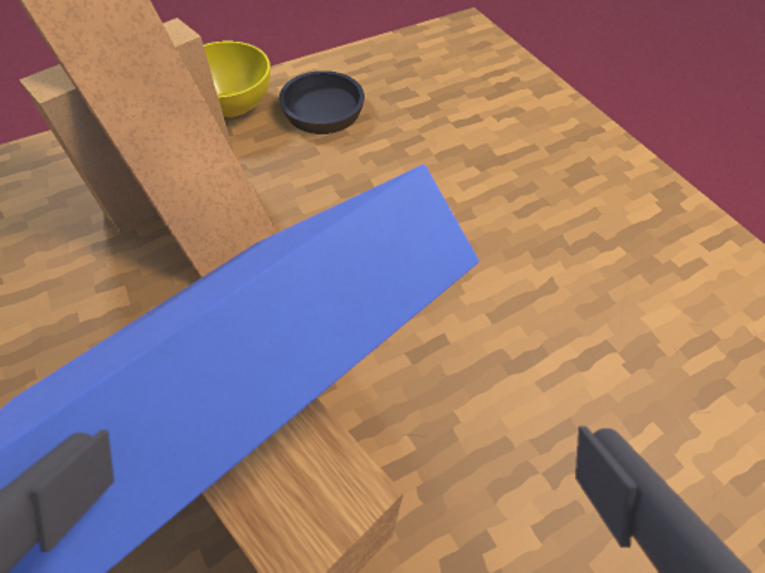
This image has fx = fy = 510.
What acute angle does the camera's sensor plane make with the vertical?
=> ~56 degrees
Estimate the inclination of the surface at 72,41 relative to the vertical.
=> ~35 degrees
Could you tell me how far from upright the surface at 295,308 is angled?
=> ~50 degrees
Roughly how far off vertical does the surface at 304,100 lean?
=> ~89 degrees
